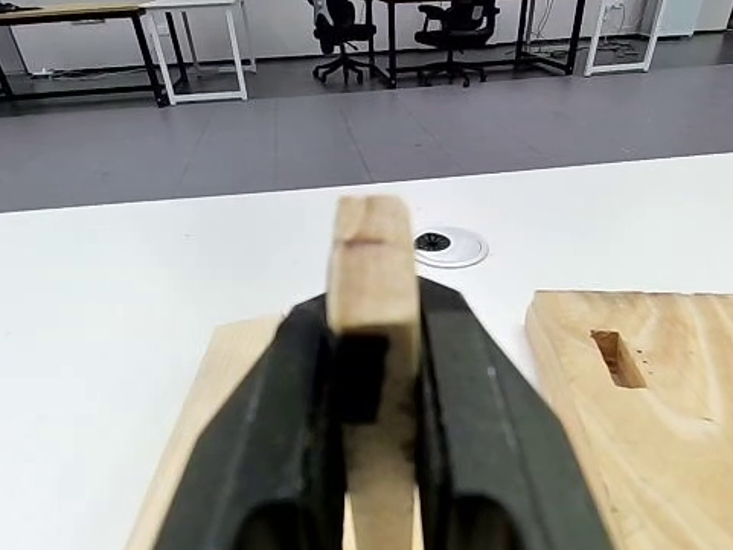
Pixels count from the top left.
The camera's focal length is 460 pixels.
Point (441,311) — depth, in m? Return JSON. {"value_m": 0.075}
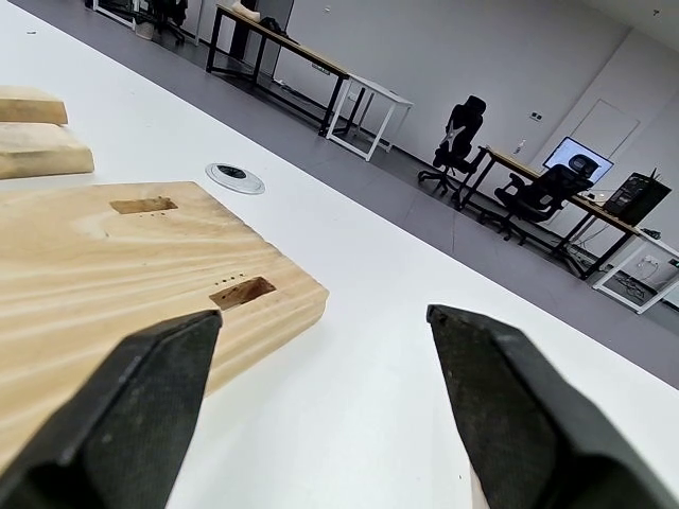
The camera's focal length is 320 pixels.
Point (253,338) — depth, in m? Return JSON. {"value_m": 0.163}
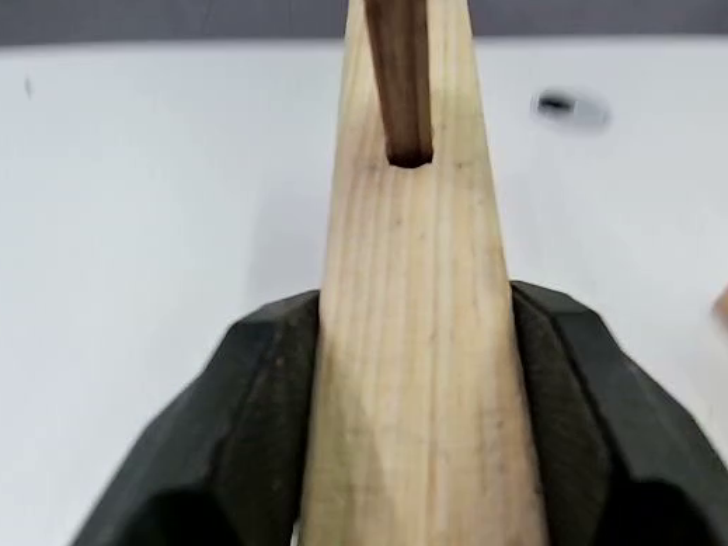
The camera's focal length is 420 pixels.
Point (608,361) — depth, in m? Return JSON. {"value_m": 0.059}
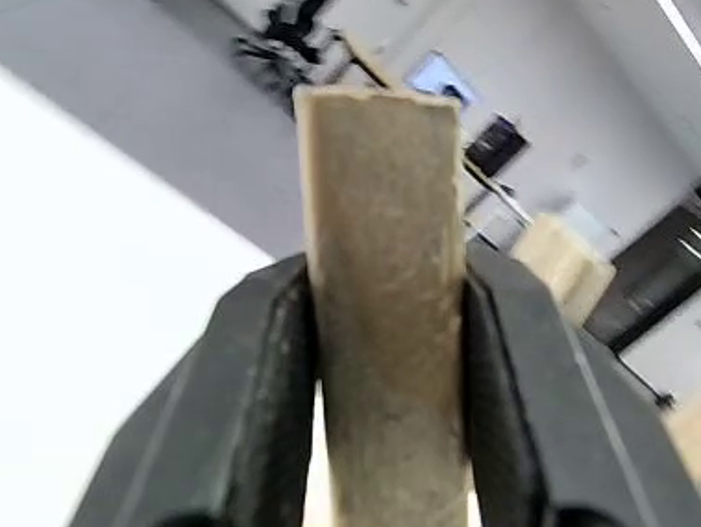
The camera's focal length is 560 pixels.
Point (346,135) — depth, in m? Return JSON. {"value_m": 0.073}
